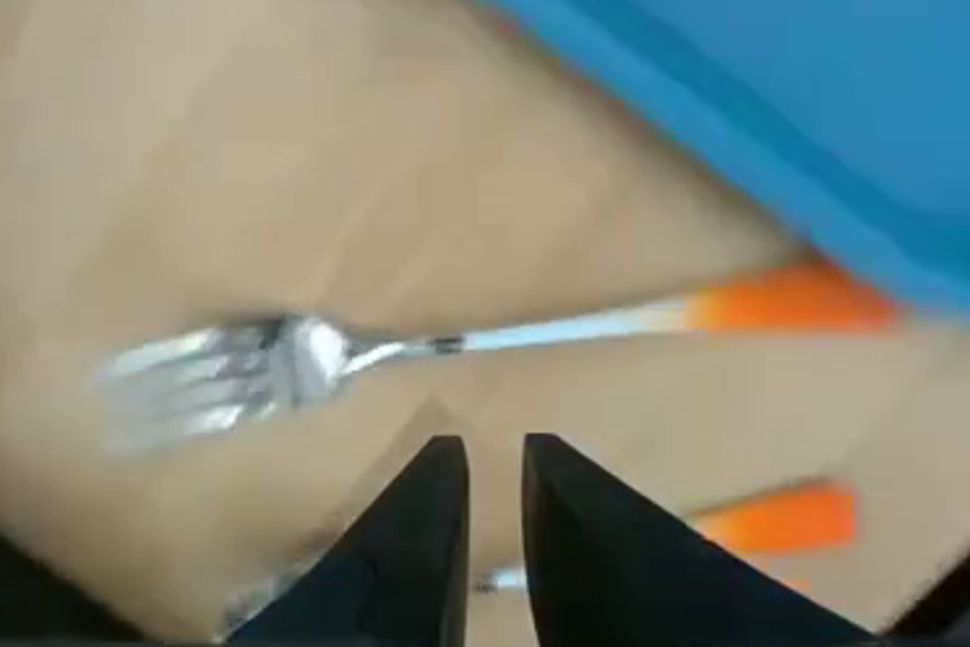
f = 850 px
Prompt: Seen from the wrist camera, if the arm fetches the spoon at [780, 520] and brings it back to the gripper's starting point, is the trip back a move to the left?
(A) no
(B) yes
Response: B

Prompt: In the horizontal range covered by the spoon at [780, 520] and the fork at [340, 345], is the spoon at [780, 520] at the left or right end?
(A) right
(B) left
Response: A

